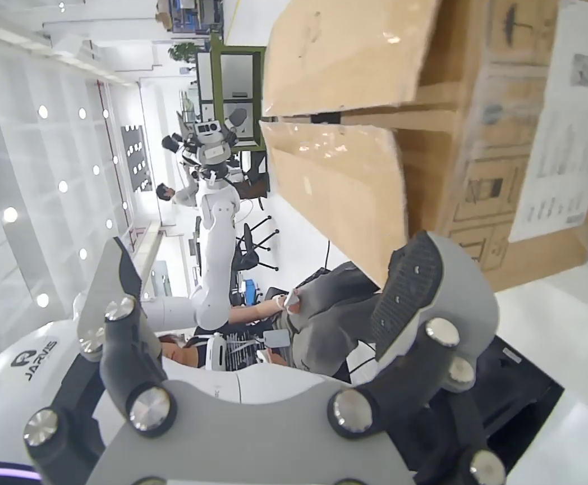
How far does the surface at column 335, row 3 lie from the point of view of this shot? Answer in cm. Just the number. 18.0
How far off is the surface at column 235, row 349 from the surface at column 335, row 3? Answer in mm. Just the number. 1243
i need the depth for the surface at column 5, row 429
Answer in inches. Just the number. 10.8
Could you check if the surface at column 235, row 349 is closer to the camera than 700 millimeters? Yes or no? No.
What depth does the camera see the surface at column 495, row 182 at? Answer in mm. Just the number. 146
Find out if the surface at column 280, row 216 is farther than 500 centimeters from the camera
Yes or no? No.
